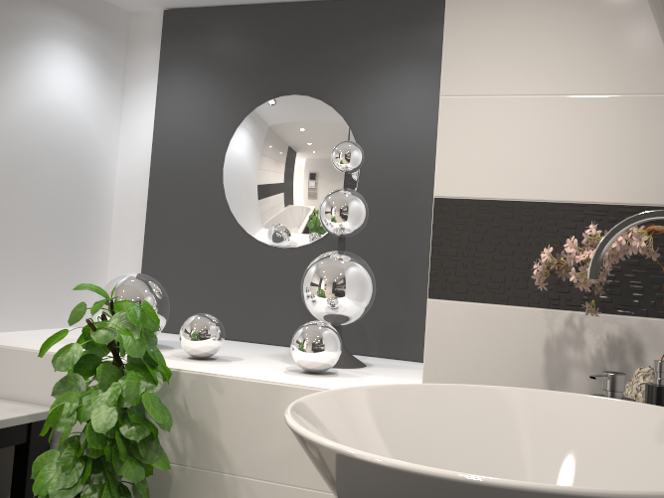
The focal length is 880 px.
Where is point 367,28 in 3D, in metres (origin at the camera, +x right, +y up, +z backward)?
(0.14, 0.87, -3.41)

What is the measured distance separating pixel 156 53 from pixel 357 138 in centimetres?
108

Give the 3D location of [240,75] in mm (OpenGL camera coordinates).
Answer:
(-383, 725, -3657)

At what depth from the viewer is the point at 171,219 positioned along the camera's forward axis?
3.78 meters

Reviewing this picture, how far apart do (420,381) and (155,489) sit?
2.87ft

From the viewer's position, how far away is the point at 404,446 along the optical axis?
116 centimetres

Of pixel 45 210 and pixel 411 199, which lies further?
pixel 45 210

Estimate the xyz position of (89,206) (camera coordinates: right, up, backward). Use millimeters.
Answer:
(-1029, 185, -3808)

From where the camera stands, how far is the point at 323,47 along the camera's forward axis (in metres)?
3.49

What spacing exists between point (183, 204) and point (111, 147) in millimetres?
451

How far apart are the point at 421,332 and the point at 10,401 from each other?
1430 millimetres

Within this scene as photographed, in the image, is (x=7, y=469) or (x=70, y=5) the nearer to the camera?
(x=7, y=469)

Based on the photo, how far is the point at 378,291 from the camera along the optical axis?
336 centimetres

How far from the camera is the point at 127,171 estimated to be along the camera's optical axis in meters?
3.92

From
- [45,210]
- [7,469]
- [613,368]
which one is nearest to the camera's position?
[613,368]

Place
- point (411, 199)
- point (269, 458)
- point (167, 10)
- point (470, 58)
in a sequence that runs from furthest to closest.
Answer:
point (167, 10) > point (411, 199) > point (269, 458) > point (470, 58)

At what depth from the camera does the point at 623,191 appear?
7.19 ft

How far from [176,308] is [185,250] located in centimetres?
24

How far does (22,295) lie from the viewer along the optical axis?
3506 mm

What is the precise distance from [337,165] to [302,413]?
2085 millimetres

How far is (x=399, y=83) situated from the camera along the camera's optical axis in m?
3.35

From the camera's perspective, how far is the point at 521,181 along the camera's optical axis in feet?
7.57

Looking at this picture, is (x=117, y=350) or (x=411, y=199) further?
(x=411, y=199)
